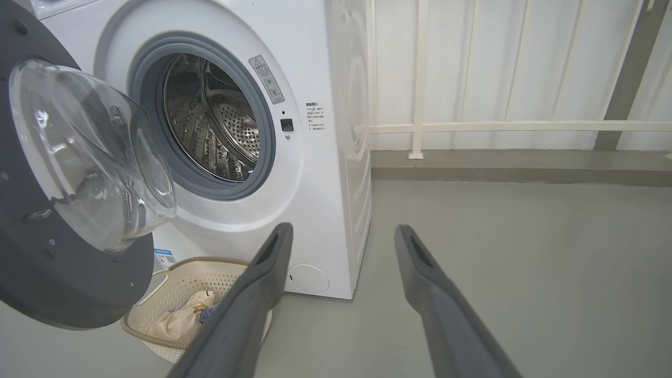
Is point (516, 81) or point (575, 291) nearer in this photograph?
point (575, 291)

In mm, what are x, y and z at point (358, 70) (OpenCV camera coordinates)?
(59, -281, 615)

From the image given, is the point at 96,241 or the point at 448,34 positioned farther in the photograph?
the point at 448,34

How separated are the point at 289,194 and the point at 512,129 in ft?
3.44

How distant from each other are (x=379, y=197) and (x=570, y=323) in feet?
2.28

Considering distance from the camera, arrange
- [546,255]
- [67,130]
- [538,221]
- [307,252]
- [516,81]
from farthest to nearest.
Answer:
[516,81] → [538,221] → [546,255] → [307,252] → [67,130]

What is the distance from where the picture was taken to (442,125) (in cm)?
113.5

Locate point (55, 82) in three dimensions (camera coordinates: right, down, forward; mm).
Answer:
(-322, -121, 276)

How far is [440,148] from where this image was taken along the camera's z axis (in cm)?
127.7

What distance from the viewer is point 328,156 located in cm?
45.7

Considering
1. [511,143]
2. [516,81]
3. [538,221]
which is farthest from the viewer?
[511,143]

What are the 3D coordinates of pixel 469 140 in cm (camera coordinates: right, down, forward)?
(64.8, -22.5, 122.9)

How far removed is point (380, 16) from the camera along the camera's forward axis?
1.06 metres

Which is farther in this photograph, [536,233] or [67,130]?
[536,233]

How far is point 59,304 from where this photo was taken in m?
0.25

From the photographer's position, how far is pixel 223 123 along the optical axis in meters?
0.74

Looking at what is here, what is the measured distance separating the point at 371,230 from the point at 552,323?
1.716 feet

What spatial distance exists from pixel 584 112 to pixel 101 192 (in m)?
1.55

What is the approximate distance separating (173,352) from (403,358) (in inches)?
17.16

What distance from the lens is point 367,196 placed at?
2.658ft

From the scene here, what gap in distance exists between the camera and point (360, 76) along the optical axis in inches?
25.07

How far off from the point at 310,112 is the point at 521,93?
3.511 feet

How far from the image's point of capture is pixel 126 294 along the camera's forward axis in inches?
13.08
